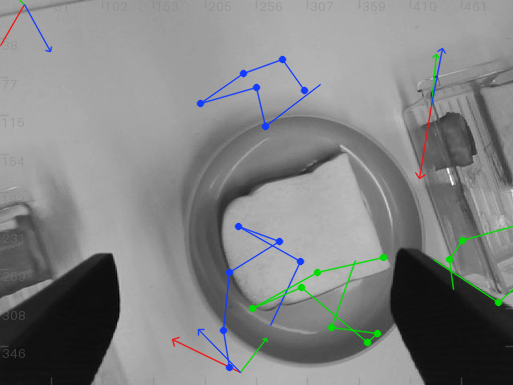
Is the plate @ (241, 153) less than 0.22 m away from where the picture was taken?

no

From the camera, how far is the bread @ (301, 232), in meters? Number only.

0.327

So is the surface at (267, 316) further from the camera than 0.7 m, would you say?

no

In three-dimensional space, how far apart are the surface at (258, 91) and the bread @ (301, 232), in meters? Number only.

0.134

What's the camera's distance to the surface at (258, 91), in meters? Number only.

0.364

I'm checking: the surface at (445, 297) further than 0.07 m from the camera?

yes

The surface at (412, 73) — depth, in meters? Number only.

0.397

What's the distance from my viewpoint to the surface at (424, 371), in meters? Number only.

0.104

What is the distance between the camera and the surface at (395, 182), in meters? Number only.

0.355

